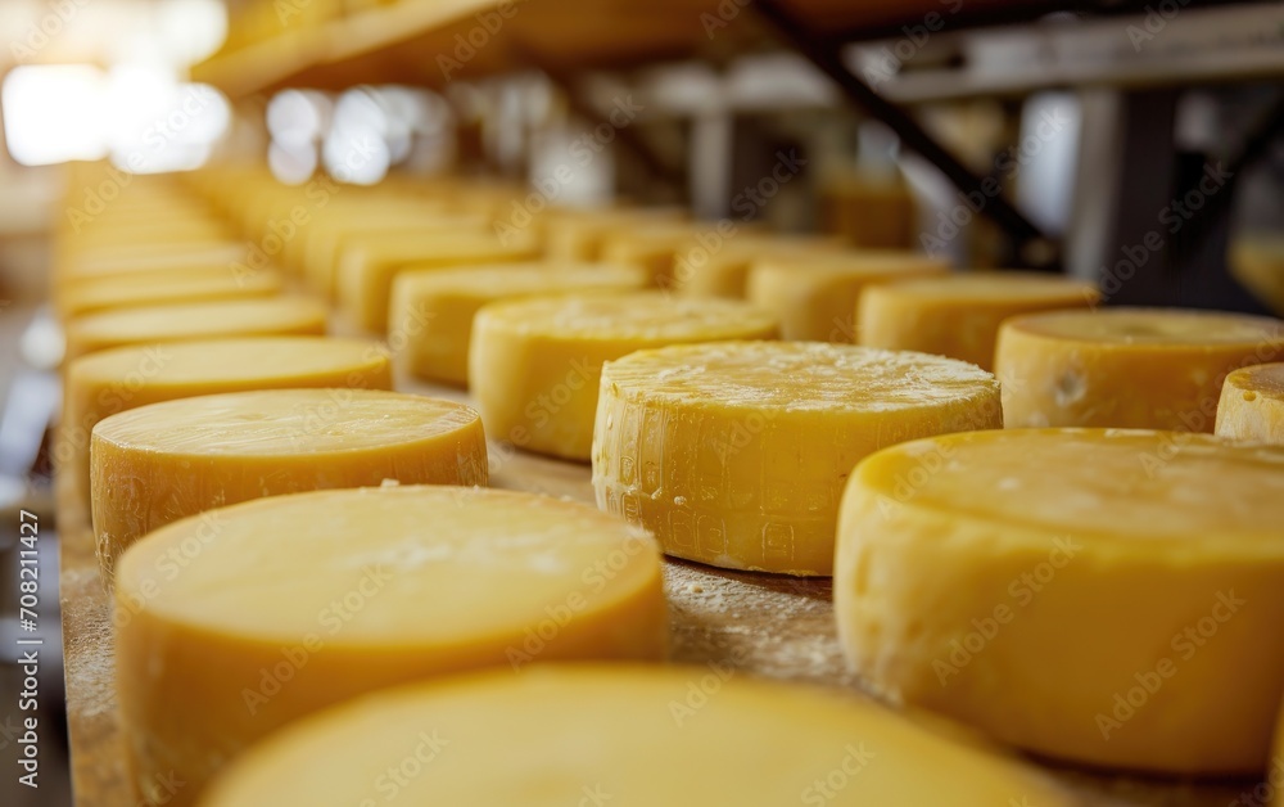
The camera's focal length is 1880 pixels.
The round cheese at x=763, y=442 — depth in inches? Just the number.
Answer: 43.8
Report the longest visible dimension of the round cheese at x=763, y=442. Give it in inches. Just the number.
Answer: 9.8
